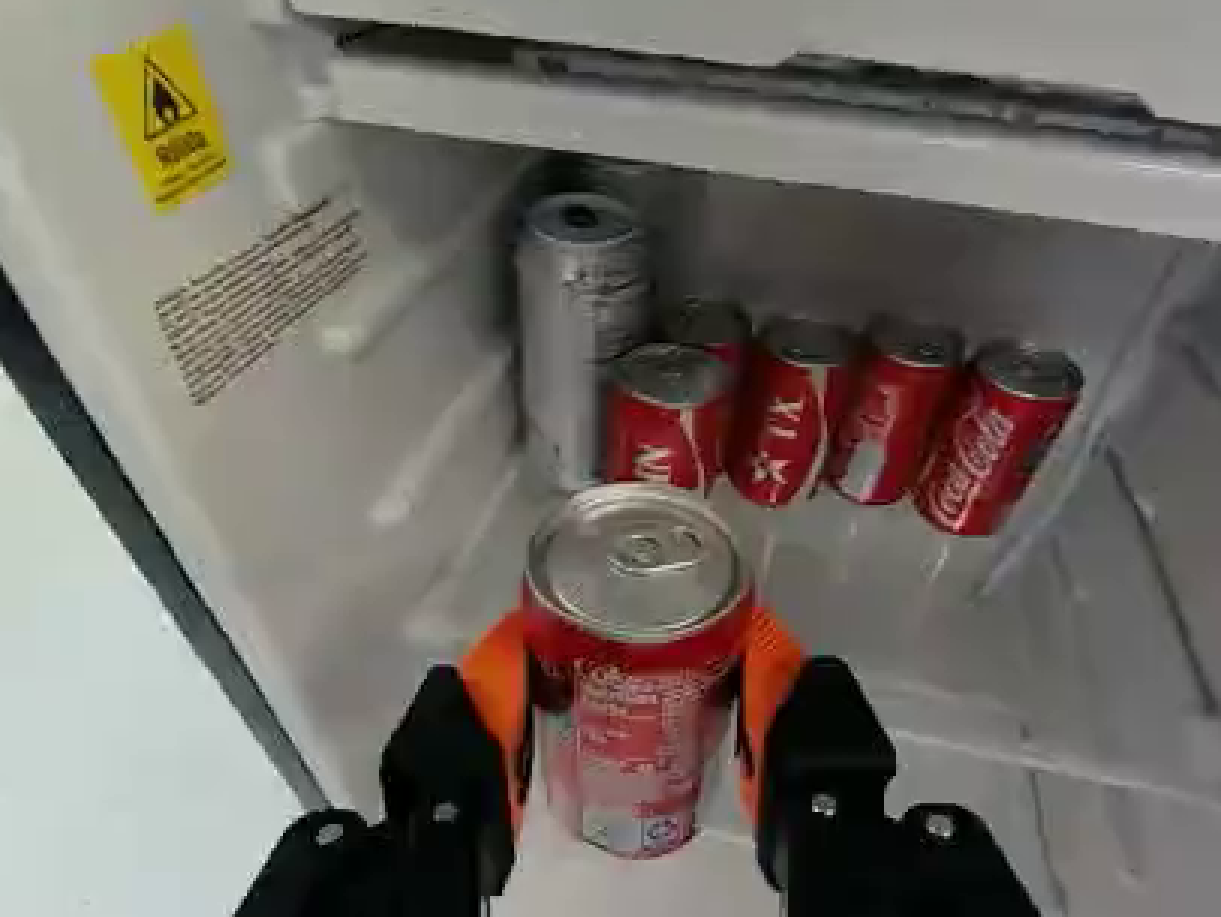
Q: If the image is turned a quarter turn clockwise, does the red can @ (1018, 398) end up lower or higher than the taller silver can @ (584, 275)? Return JSON.
A: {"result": "lower"}
Q: Suppose the taller silver can @ (584, 275) and the red can @ (1018, 398) swapped positions. From the camera's view, which side of the taller silver can @ (584, 275) would the red can @ (1018, 398) sit on, left or right? Return JSON.
A: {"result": "left"}
